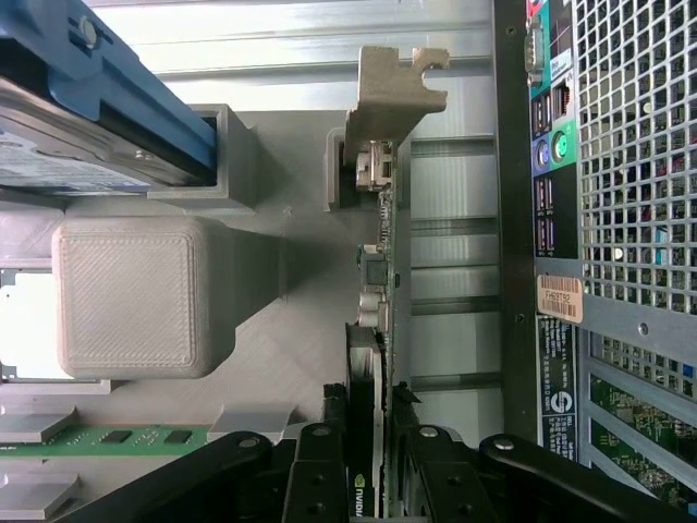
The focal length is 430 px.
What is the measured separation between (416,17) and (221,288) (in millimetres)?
193

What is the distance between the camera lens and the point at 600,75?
0.471 ft

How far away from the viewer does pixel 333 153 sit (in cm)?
17.1

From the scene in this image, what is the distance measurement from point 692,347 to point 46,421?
0.253m

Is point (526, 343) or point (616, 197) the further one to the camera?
point (526, 343)

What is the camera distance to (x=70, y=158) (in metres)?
0.125

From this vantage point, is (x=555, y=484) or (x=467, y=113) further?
(x=467, y=113)

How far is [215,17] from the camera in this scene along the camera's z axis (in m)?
0.213

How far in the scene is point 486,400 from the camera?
21.8 centimetres

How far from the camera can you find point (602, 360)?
183mm

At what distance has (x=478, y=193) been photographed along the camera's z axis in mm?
215

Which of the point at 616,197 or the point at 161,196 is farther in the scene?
the point at 161,196

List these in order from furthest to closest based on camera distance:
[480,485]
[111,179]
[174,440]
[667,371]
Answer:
[174,440] > [111,179] > [667,371] > [480,485]

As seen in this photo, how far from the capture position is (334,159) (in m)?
0.171

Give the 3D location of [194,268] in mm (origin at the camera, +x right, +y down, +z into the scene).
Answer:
(-26, 0, 72)

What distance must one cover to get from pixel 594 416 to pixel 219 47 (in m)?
0.250

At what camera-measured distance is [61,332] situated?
0.072m

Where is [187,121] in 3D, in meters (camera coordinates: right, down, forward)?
(-0.054, -0.049, 0.144)

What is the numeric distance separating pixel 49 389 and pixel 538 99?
261 millimetres

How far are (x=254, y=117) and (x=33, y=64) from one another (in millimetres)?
141

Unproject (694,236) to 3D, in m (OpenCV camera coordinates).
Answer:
(0.088, -0.008, 0.108)

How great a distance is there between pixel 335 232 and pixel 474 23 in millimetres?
125

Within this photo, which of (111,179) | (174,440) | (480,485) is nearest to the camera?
(480,485)
